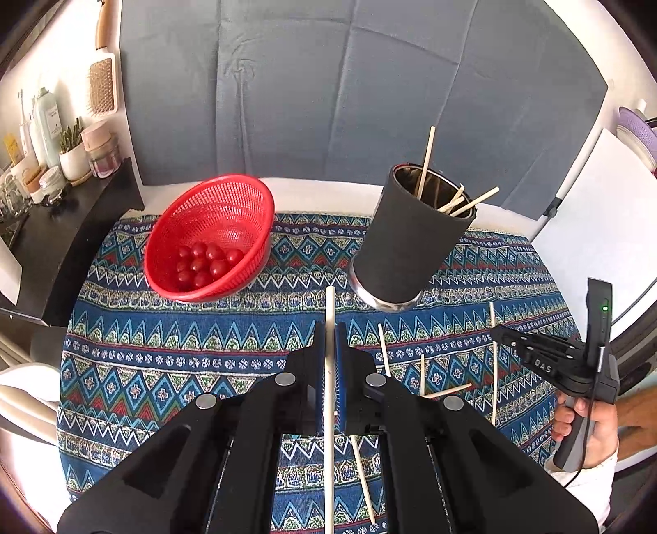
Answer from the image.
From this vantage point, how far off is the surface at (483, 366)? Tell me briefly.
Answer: Close to 300 millimeters.
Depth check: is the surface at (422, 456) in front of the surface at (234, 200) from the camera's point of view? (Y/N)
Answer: Y
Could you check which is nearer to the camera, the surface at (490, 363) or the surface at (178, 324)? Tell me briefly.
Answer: The surface at (178, 324) sits closer.
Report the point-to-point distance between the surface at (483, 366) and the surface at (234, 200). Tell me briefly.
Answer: Just about 434 millimeters.
